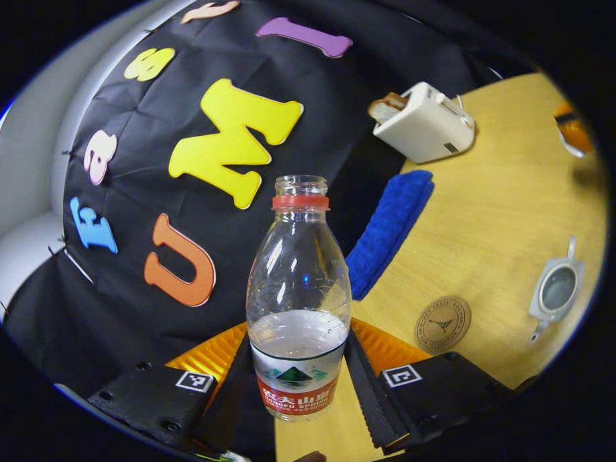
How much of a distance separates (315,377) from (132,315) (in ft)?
2.865

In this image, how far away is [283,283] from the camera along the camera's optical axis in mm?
95

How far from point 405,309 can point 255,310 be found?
0.328m

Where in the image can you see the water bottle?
(298, 301)

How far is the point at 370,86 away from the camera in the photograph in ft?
1.410

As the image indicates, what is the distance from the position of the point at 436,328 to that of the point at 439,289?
76 millimetres

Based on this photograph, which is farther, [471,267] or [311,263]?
[471,267]

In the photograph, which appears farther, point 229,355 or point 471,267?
point 471,267

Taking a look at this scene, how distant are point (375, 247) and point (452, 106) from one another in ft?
1.352

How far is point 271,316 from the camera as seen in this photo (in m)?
0.094

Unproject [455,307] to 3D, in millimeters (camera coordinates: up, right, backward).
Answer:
(-125, 214, -231)

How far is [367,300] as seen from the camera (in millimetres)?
454

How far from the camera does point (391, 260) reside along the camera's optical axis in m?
0.458

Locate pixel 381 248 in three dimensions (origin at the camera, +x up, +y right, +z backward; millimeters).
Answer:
(-48, 175, -480)

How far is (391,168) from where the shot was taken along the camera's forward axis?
0.525m

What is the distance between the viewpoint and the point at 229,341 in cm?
10.1

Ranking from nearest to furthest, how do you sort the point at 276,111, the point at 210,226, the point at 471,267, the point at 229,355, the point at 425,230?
the point at 229,355 < the point at 471,267 < the point at 425,230 < the point at 276,111 < the point at 210,226

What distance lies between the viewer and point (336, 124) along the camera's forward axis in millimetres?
468
